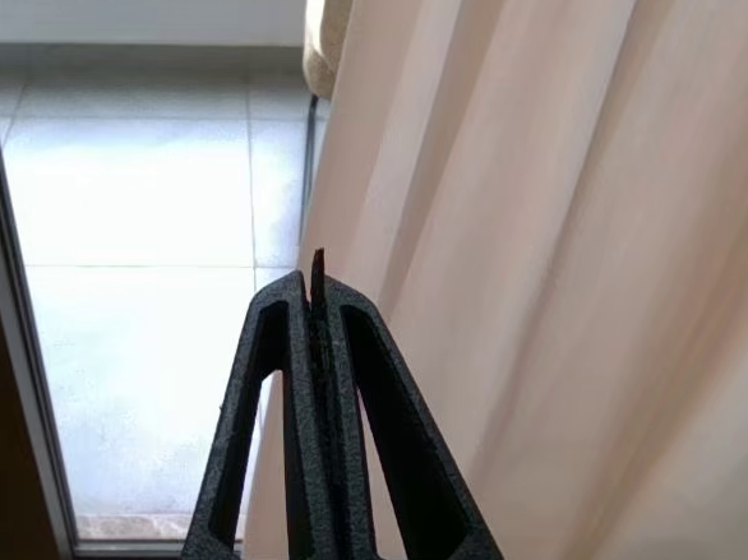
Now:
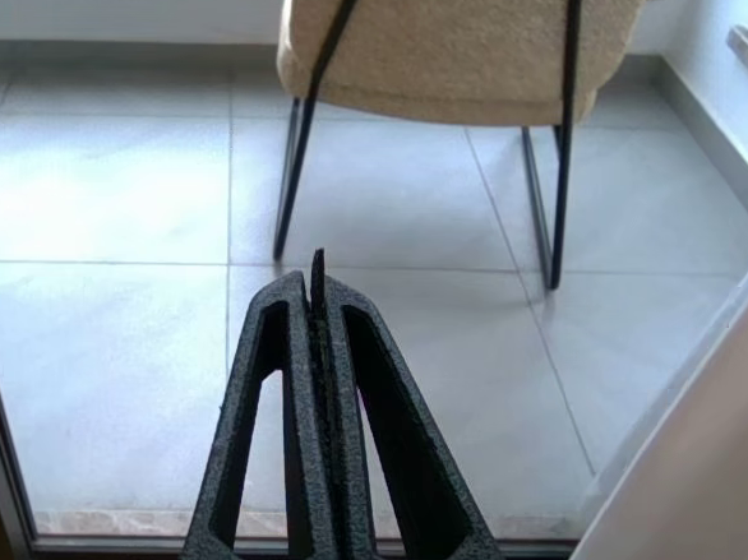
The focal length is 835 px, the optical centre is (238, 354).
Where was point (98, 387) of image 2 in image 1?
[134, 383]
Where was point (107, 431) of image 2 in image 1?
[145, 429]
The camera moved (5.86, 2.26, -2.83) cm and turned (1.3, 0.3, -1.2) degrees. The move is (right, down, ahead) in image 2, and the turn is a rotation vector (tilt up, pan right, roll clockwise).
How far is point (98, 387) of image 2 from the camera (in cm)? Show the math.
Match in image 1: (134, 383)
Lens distortion: small
Corrected for the turn = (134, 383) rotated by (-1.3, -0.3, 1.2) degrees = (129, 400)
Parallax in x = 129 − 98 = 31 px
Pixels from centre = 129 − 238 = -109 px
Depth = (focal length × move right − pixels from centre × move ahead) ÷ parallax = (835 × 5.86 − (-109) × (-2.83)) ÷ 31 = (4893.1 − 308.47) ÷ 31 = 4584.63 ÷ 31 = 147.9 cm
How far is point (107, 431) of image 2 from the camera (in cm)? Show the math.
Match in image 1: (145, 429)
Lens distortion: small
Corrected for the turn = (145, 429) rotated by (-1.3, -0.3, 1.2) degrees = (139, 446)
Parallax in x = 139 − 107 = 32 px
Pixels from centre = 139 − 238 = -99 px
Depth = (focal length × move right − pixels from centre × move ahead) ÷ parallax = (835 × 5.86 − (-99) × (-2.83)) ÷ 32 = (4893.1 − 280.17) ÷ 32 = 4612.93 ÷ 32 = 144.2 cm
